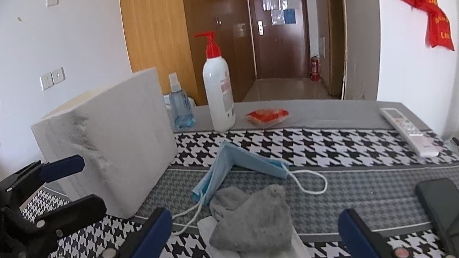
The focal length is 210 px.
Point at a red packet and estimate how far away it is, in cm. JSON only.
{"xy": [268, 116], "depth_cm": 39.6}
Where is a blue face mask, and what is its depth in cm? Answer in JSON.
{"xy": [223, 159], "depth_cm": 27.6}
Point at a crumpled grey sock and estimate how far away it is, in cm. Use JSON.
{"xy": [254, 221], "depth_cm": 18.9}
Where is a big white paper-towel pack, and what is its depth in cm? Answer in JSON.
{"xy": [110, 151], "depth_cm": 19.5}
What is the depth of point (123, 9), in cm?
109.9
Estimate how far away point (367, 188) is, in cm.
23.7
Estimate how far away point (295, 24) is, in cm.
311.2
